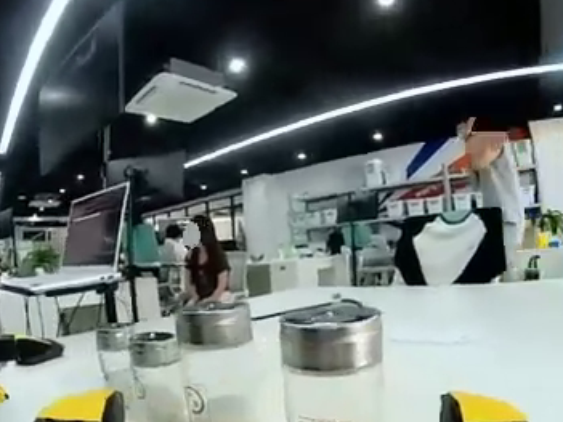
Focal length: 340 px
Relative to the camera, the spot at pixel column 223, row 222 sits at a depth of 6.07 meters.
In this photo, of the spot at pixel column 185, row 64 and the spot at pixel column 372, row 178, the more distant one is the spot at pixel column 372, row 178.
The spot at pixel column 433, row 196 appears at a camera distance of 4.81 meters.
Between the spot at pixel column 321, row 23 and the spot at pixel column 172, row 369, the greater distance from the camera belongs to the spot at pixel column 321, row 23.
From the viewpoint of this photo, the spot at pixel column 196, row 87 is 3.12 meters away.
